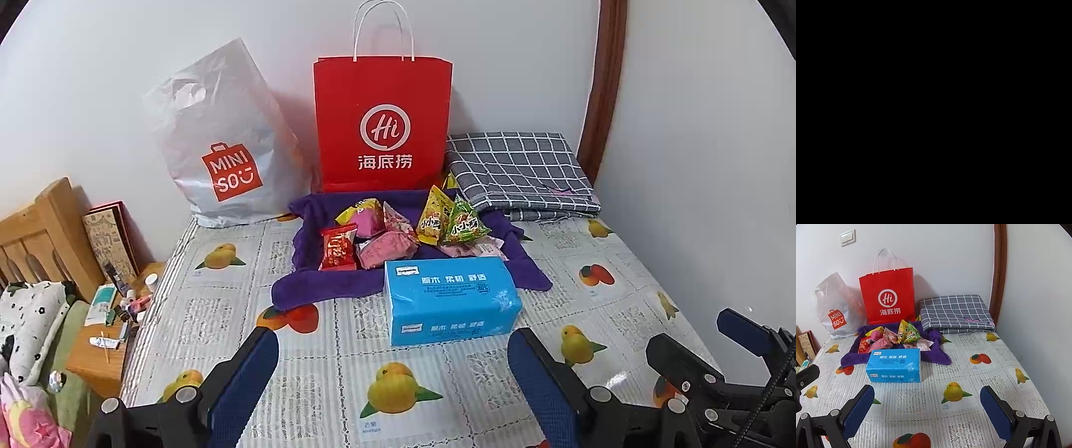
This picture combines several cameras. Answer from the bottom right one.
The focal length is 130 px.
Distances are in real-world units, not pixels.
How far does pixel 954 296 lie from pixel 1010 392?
1.753 ft

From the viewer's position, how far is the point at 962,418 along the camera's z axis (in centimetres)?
24.9

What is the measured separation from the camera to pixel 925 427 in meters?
0.231

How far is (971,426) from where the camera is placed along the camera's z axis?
229 mm

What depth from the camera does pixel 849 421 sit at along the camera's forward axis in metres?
0.053

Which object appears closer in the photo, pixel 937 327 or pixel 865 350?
pixel 865 350

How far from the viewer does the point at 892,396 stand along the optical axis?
0.975 feet

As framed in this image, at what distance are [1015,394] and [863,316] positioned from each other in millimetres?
698

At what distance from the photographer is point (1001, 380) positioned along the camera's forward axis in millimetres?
335

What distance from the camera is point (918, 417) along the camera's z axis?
250 millimetres

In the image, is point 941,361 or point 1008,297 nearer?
point 941,361

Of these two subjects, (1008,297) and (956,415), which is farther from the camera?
(1008,297)

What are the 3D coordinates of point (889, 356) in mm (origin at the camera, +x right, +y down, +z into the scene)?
(-126, 58, 342)

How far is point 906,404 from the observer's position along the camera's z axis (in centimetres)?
27.8

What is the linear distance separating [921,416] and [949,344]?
292 mm

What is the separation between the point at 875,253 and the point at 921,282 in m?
0.291

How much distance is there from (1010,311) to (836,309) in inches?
34.31

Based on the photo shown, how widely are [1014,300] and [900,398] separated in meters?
0.684

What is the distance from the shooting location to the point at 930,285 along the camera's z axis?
0.633 m

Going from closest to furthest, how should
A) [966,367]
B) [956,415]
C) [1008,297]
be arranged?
[956,415], [966,367], [1008,297]

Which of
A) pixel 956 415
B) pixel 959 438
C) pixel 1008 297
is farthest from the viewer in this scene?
pixel 1008 297

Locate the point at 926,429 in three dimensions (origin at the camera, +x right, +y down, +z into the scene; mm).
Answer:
(-14, 208, 227)

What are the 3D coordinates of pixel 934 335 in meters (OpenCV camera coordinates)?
(0.002, -0.002, 0.475)
